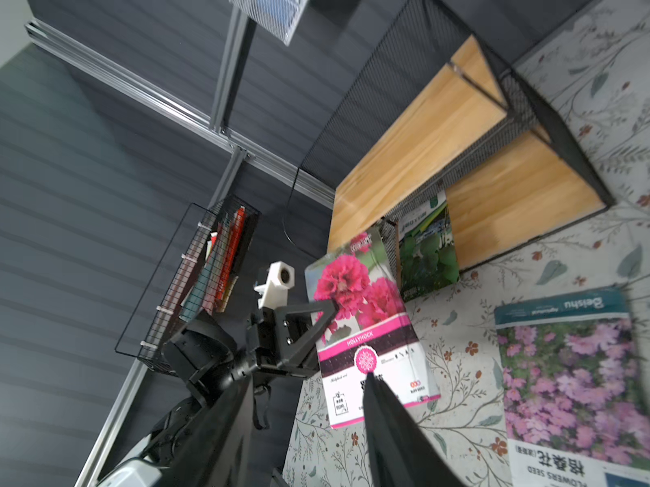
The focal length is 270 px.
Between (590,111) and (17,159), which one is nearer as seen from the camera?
(590,111)

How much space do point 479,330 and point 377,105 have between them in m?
0.506

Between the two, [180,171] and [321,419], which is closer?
[321,419]

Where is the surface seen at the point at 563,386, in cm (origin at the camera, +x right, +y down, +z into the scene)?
(22.0, 12.4, 26.9)

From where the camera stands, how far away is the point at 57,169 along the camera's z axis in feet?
1.925

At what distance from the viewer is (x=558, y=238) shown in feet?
1.083

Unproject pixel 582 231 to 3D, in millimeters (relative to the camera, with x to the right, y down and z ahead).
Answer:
(279, -12, 313)

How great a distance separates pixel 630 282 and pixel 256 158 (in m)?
0.819

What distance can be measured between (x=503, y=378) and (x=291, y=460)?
0.508 metres

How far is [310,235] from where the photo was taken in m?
0.908

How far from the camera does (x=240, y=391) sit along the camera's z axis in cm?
8.7

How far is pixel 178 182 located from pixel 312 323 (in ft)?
1.991

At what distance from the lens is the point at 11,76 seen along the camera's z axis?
1.926 ft

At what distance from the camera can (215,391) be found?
0.340 meters

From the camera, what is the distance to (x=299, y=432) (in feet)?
2.059

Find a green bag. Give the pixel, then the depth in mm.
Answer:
(428, 248), 481 mm

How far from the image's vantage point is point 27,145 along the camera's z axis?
1.868 ft

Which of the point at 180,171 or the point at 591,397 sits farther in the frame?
the point at 180,171
